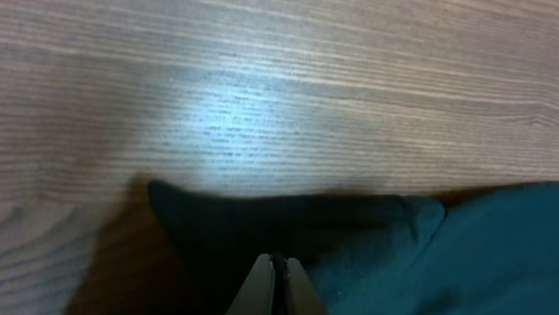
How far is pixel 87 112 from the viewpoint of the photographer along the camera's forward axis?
0.180 metres

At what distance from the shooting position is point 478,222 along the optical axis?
0.920 ft

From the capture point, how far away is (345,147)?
9.55 inches

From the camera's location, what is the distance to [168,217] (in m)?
0.197

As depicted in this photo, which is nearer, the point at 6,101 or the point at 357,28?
the point at 6,101

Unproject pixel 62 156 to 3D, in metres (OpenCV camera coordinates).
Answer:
(-0.128, -0.001, 0.178)

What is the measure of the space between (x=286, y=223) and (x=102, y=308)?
0.132 m

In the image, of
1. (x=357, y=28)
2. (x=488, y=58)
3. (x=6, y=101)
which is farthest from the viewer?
(x=488, y=58)

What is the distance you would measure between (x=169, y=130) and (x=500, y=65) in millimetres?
309

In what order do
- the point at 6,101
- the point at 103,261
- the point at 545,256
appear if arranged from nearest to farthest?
1. the point at 6,101
2. the point at 103,261
3. the point at 545,256

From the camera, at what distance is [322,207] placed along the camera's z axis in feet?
0.773

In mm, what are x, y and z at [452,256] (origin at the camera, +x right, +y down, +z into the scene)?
(157, 90, 272)

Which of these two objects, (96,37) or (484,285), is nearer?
(96,37)

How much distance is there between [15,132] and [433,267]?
1.048 feet

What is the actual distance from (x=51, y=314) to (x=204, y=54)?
0.188 m

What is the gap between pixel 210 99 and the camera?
20.4cm

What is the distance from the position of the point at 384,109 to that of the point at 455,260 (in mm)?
155

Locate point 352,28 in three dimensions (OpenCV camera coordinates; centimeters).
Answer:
(5.6, -9.9, 23.5)

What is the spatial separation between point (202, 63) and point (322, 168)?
115 mm

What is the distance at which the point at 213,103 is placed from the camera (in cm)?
20.5

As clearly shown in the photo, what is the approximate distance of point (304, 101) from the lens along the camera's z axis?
0.227 metres

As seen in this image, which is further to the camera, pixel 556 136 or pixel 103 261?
pixel 556 136

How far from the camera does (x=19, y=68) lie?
0.168m
